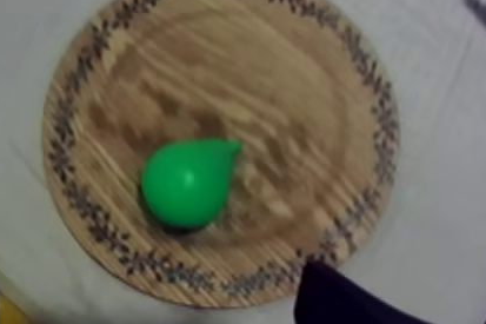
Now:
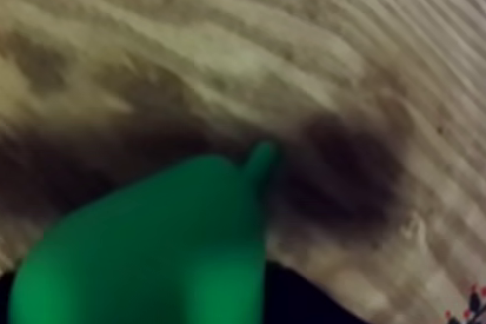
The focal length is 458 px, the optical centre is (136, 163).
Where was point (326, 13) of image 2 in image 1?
[277, 102]
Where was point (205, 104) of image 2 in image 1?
[227, 128]
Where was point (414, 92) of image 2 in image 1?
[310, 134]
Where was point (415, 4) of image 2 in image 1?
[315, 101]
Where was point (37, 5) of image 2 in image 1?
[170, 83]
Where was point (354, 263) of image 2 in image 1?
[280, 199]
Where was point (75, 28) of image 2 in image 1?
[184, 95]
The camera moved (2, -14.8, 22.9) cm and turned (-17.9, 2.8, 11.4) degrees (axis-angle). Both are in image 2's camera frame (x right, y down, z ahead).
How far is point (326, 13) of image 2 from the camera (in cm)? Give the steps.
Same point in image 1: (277, 102)
Lens distortion: too large to triangulate
Estimated depth ≈ 14.0 cm
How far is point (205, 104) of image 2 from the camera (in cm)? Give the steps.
Same point in image 1: (227, 128)
Lens distortion: small
Without the rotation = (227, 128) rotated by (17.9, -2.8, -11.4) degrees = (186, -40)
Disparity in y = -40 - 104 = -144 px
Pixels from centre = -40 - 163 = -203 px
Depth = (focal length * move down - pixels from centre * move ahead) / disparity = (458 * (-14.8) - (-203) * 22.9) / (-144) = (-6778.4 - (-4648.7)) / (-144) = -2129.7 / (-144) = 14.8 cm
